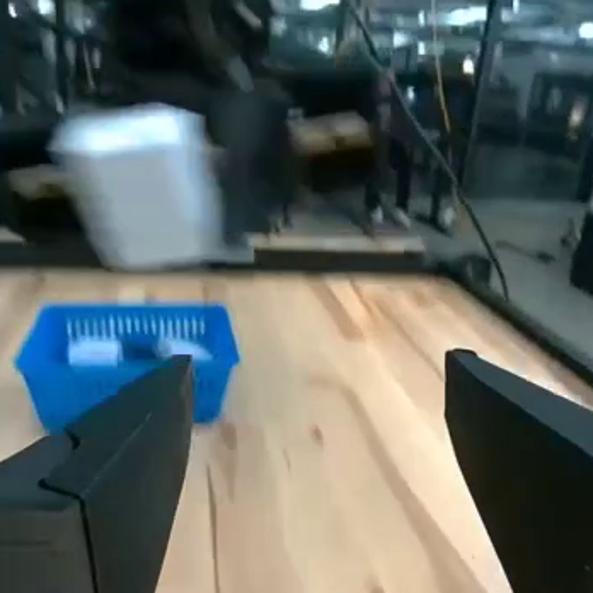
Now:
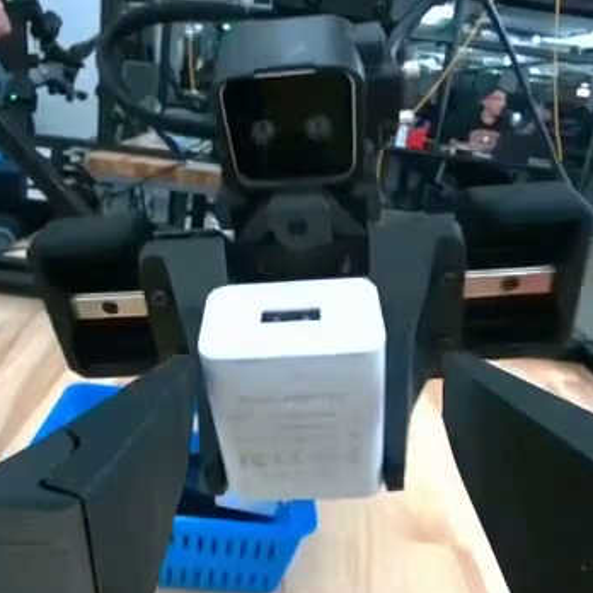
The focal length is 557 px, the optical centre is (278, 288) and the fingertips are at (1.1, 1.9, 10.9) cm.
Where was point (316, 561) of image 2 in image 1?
[245, 401]
